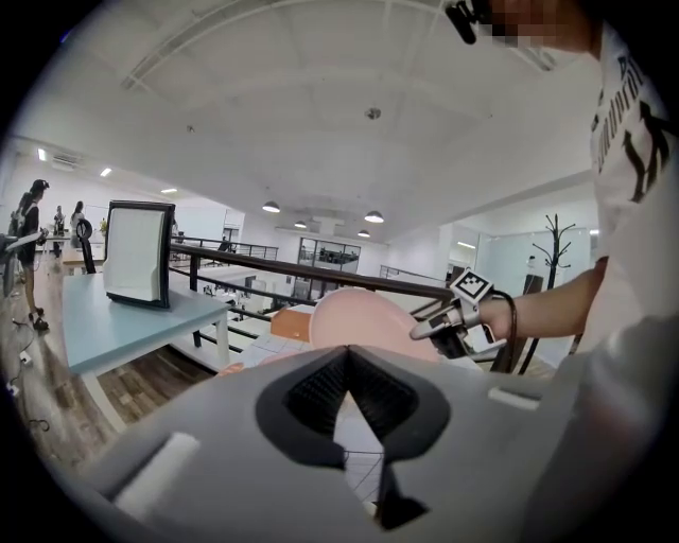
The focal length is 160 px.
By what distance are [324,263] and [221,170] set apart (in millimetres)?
5531

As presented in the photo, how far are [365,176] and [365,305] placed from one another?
15.095ft

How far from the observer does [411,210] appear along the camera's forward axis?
13.835 feet

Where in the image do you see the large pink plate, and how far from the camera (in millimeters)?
(361, 317), 326 millimeters

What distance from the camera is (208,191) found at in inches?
123.91

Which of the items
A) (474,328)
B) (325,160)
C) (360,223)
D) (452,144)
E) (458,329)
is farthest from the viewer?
(360,223)

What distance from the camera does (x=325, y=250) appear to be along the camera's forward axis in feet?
24.93

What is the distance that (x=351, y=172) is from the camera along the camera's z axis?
396.3cm

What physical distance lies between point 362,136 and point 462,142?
1896 millimetres

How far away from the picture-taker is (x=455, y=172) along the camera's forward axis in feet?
7.38

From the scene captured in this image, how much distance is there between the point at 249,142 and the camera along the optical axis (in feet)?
9.62

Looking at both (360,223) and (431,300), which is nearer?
(431,300)

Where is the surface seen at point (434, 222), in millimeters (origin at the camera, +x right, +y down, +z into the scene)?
(2002, -1033, 3140)

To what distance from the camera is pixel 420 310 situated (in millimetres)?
2471

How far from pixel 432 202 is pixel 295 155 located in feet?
11.54

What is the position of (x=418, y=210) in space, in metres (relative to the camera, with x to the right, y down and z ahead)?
(1.962, -1.529, 3.780)

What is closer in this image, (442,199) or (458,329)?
(458,329)

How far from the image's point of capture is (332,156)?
342.2cm
